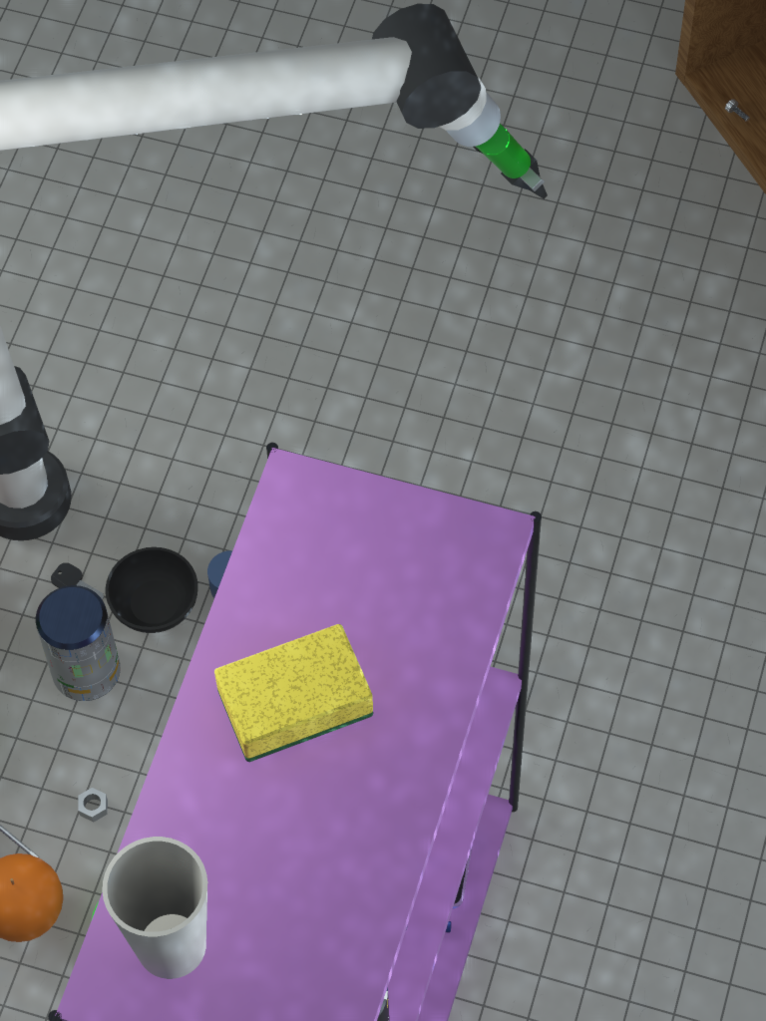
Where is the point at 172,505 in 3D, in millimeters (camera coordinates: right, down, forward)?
(-210, -5, 2500)

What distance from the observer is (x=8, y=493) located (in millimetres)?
2436

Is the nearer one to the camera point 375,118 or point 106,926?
point 106,926

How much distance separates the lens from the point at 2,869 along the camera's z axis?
2245 millimetres

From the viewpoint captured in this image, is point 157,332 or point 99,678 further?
point 157,332

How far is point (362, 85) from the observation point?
2.089 meters

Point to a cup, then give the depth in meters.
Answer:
(160, 901), 1.676 meters

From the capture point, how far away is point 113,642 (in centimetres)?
235.5

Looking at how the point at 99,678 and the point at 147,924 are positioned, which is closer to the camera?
the point at 147,924

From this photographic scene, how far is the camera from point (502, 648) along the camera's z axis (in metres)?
2.419

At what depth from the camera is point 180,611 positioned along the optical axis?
7.989 feet

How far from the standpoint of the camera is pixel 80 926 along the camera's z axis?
2.291 metres

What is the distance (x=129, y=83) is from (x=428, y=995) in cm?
84.4

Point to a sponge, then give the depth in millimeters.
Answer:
(294, 692), 1740 millimeters

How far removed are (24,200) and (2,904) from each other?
2.684 feet

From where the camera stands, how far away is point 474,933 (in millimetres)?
2279

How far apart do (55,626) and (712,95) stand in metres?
0.952

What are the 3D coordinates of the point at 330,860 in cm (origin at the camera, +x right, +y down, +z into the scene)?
(-3.6, 24.0, 171.6)

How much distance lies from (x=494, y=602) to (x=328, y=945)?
0.924 ft
